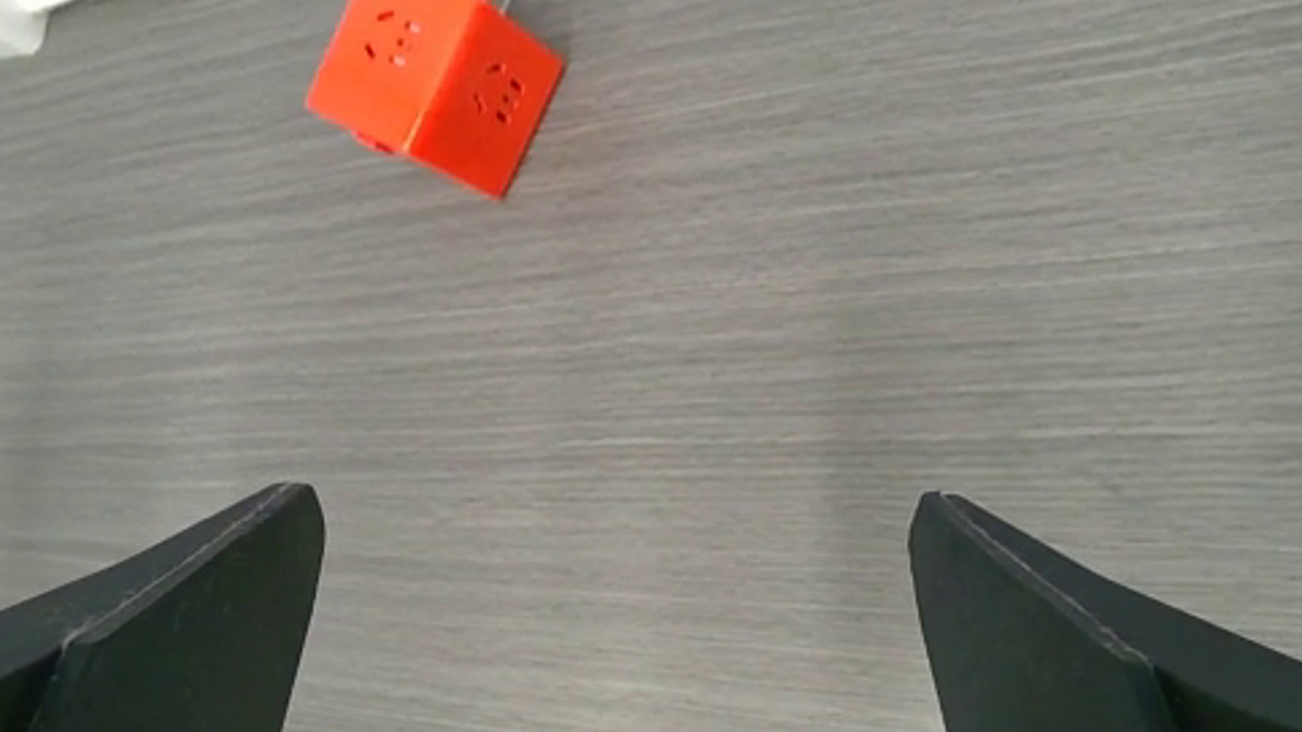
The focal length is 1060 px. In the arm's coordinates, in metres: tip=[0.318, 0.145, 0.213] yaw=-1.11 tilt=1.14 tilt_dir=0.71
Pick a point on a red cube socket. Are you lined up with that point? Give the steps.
Red cube socket: pixel (430, 76)
Spot straight below the gripper: (929, 564)
Gap right in the picture ≈ -0.142 m
Gap up in the picture ≈ 0.161 m
Picture right, in the arm's axes = (cos(yaw), sin(yaw)) = (cos(-1.11), sin(-1.11)) = (0.445, -0.896)
Picture up, in the arm's axes = (-sin(yaw), cos(yaw)) = (0.896, 0.445)
Move = gap right × picture right + gap up × picture up = -0.142 × (0.445, -0.896) + 0.161 × (0.896, 0.445) = (0.081, 0.199) m
Goal = tip + move = (0.318, 0.145) + (0.081, 0.199) = (0.399, 0.344) m
Distance to move = √(0.081² + 0.199²) = 0.215 m
Lined up (within 0.02 m)? 0.215 ≥ 0.02, so no
